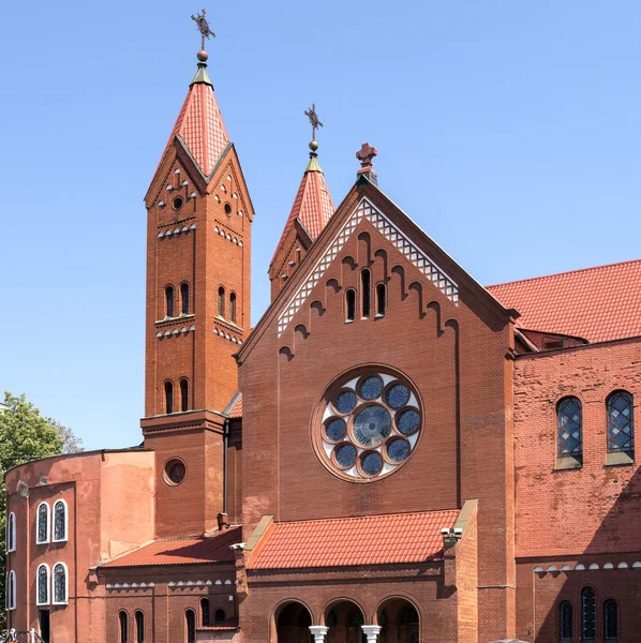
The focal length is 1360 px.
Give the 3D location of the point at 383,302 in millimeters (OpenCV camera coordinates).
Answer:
(2261, -676, 48875)

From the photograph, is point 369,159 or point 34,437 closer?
point 369,159

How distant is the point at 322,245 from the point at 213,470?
12216mm

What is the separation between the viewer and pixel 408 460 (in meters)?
46.9

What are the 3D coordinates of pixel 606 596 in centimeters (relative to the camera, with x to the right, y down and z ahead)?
(904, 870, 4288)

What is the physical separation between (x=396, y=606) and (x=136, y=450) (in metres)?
16.5

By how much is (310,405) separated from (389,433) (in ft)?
10.9

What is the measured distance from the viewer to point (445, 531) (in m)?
42.8

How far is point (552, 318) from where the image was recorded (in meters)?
51.6

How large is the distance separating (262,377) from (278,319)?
2273mm

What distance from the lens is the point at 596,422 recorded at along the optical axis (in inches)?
1747

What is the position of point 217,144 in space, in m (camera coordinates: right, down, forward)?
(-4.74, -8.14, 62.16)

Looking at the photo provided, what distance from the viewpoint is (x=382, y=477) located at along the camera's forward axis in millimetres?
47312

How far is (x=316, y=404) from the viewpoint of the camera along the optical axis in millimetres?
49281

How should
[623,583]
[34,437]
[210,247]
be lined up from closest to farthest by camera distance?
[623,583] < [210,247] < [34,437]

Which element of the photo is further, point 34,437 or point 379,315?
point 34,437

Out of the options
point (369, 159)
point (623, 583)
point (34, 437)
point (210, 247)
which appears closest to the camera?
point (623, 583)

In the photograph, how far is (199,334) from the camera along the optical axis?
59.0 meters

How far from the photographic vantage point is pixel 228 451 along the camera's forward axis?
58.1 m

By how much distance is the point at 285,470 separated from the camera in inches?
1951

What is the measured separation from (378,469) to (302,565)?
4.36m

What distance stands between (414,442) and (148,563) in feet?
43.4

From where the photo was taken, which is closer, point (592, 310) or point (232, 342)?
point (592, 310)
